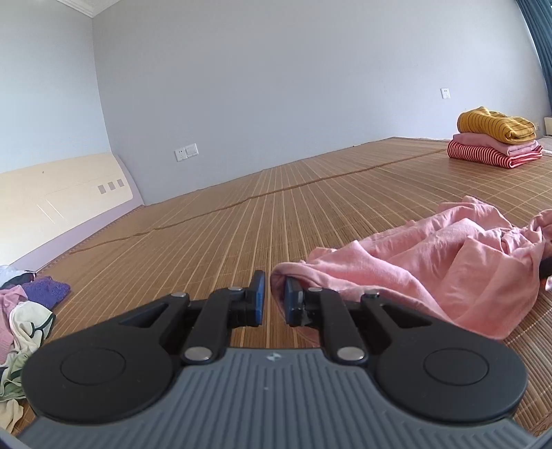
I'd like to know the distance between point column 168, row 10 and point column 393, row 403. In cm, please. Around 230.2 cm.
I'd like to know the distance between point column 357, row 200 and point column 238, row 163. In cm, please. Around 132.0 cm.
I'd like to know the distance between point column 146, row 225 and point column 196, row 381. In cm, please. Around 109.3 cm.
